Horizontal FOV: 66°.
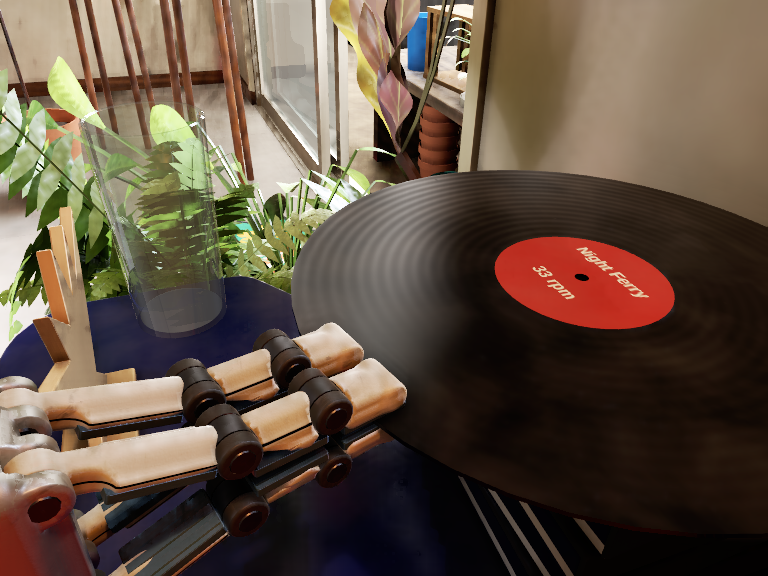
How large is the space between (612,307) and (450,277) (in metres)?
0.08

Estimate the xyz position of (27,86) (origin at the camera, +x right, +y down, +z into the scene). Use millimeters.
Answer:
(-1545, -873, 2555)

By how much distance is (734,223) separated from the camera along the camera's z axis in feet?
1.21

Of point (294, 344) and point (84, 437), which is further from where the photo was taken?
point (294, 344)

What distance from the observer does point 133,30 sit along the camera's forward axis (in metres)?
1.96

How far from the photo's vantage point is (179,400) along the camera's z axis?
19.6 cm

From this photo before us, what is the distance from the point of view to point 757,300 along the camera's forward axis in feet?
0.96

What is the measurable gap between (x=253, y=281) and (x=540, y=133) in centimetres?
37.7

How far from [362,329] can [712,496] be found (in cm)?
14.5

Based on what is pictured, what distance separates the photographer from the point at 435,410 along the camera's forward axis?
222mm

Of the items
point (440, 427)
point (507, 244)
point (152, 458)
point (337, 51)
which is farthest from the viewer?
point (337, 51)

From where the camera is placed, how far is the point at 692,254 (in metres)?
0.33

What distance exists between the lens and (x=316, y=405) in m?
0.20

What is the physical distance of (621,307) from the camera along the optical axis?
0.28m

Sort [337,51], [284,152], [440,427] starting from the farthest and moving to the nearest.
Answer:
[284,152], [337,51], [440,427]

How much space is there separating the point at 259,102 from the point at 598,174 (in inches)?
85.21

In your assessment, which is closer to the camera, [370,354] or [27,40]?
[370,354]

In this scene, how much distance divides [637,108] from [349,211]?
12.91 inches

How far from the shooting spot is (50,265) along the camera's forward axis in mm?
312

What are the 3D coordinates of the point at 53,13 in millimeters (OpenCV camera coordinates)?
(-1380, -1146, 2461)

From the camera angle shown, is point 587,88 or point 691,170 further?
point 587,88

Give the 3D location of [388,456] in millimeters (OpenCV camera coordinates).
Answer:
(3, 103, 362)

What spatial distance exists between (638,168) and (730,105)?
4.20 inches
